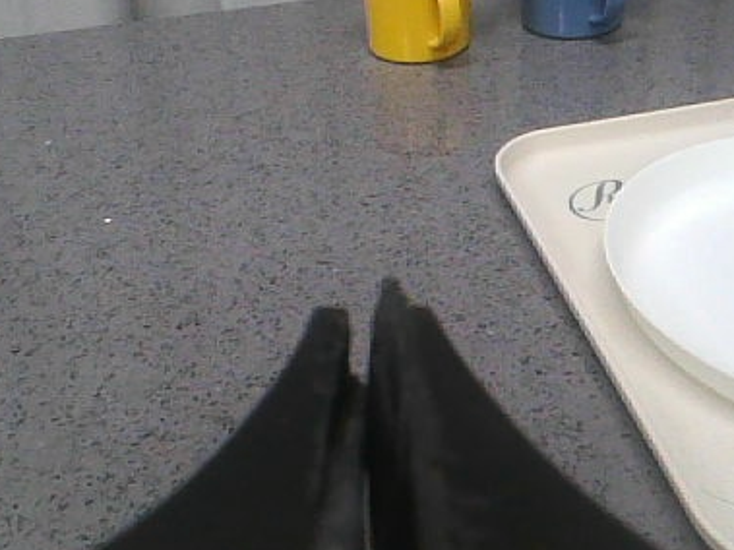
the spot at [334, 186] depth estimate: 47.6 centimeters
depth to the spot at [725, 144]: 43.7 centimeters
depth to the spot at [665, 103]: 51.9 centimeters
